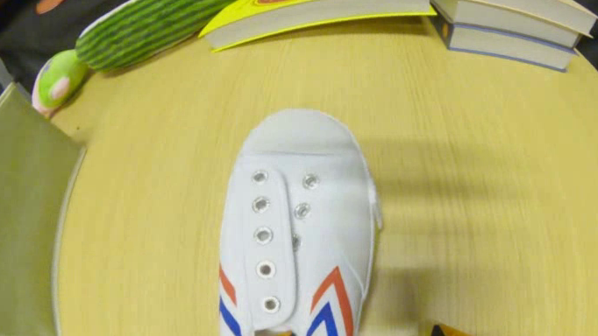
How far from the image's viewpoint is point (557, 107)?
0.691 feet

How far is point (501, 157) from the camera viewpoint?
0.594ft

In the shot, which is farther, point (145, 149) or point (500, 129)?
point (145, 149)

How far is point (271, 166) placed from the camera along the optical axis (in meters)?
0.159

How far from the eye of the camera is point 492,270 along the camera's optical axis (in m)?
0.134

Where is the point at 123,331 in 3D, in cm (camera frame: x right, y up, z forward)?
(-16.4, -14.2, 17.6)

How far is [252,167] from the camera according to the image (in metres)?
0.161

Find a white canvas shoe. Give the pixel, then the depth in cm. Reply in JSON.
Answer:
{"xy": [300, 229], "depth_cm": 13.8}

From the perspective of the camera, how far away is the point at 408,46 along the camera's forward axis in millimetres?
284

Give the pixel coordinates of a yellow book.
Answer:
(323, 2)

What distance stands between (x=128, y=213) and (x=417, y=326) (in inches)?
10.25

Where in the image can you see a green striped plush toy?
(155, 18)

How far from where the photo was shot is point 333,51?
0.963 feet

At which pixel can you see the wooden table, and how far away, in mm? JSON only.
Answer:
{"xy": [506, 194], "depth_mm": 162}

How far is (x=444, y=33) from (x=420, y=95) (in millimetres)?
139

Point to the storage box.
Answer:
(11, 220)

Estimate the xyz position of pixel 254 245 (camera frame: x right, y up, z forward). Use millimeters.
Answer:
(-23, -43, 137)

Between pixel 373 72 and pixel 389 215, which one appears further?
pixel 373 72

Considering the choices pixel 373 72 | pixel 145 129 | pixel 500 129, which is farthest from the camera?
pixel 145 129

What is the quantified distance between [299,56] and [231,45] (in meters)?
0.108

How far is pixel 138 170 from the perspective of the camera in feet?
0.858

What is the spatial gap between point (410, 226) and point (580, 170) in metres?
0.181
